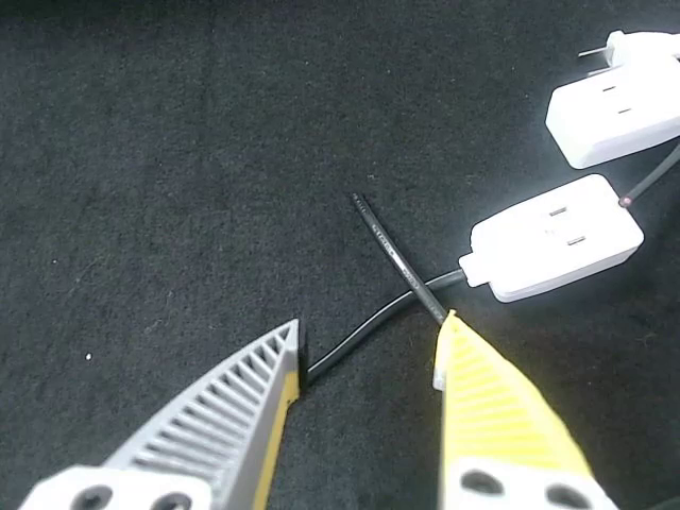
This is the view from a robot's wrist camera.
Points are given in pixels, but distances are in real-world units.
[INFO] point-to-point distance the spot at pixel 528,128–the spot at pixel 608,272: 3 inches
[INFO] camera range to the spot at pixel 570,169: 8 inches
[INFO] Euclidean distance the spot at pixel 622,473 to the spot at pixel 174,124: 9 inches
[INFO] proximity winner the spot at pixel 145,301 vs the spot at pixel 174,124: The spot at pixel 145,301
